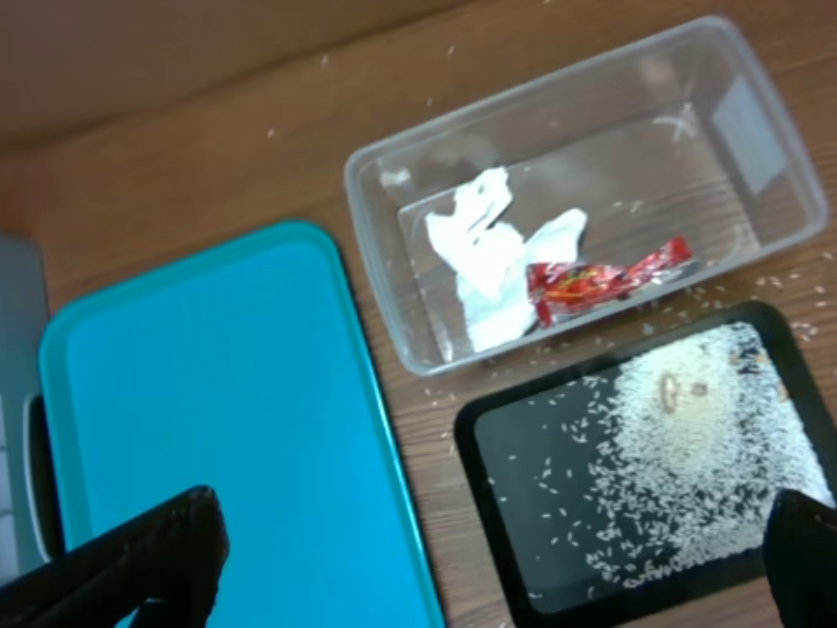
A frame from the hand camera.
Q1. Give me the side offset to the red wrapper, measured from the fingertips. Give it in cm. Round it.
A1. right by 10 centimeters

Q2. Distance the end effector must still advance to draw even with the black tray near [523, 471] (cm)? Round it.
A2. 30 centimeters

Q3. How far must the jaws travel forward to reach the level of the red wrapper (cm)? Round it.
A3. 36 centimeters

